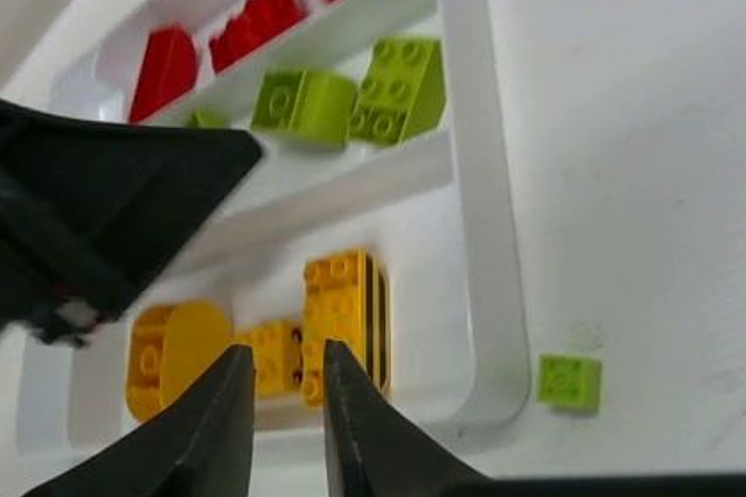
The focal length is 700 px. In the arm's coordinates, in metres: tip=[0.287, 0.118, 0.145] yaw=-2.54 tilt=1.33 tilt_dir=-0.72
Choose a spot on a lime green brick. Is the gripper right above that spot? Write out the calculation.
Lime green brick: pixel (567, 378)
Going straight down, the gripper lands at: (567, 414)
Offset right in the picture ≈ 0.007 m
Offset up in the picture ≈ 0.010 m
Picture right, in the arm's axes = (cos(yaw), sin(yaw)) = (cos(-2.54), sin(-2.54)) = (-0.824, -0.566)
Picture up, in the arm's axes = (-sin(yaw), cos(yaw)) = (0.566, -0.824)
Move = offset right · picture right + offset up · picture up = 0.007 · (-0.824, -0.566) + 0.010 · (0.566, -0.824) = (0.000, -0.012) m
Goal = tip + move = (0.287, 0.118) + (0.000, -0.012) = (0.287, 0.106) m
Length of the move = √(0.000² + (-0.012)²) = 0.012 m
Lined up (within 0.02 m)? 0.012 < 0.02, so yes
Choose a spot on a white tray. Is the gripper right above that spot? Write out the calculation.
White tray: pixel (425, 201)
Going straight down, the gripper lands at: (567, 414)
Offset right in the picture ≈ -0.046 m
Offset up in the picture ≈ 0.091 m
Picture right, in the arm's axes = (cos(yaw), sin(yaw)) = (cos(-2.54), sin(-2.54)) = (-0.824, -0.566)
Picture up, in the arm's axes = (-sin(yaw), cos(yaw)) = (0.566, -0.824)
Move = offset right · picture right + offset up · picture up = -0.046 · (-0.824, -0.566) + 0.091 · (0.566, -0.824) = (0.089, -0.049) m
Goal = tip + move = (0.287, 0.118) + (0.089, -0.049) = (0.376, 0.069) m
Length of the move = √(0.089² + (-0.049)²) = 0.102 m
Lined up (within 0.02 m)? 0.102 ≥ 0.02, so no
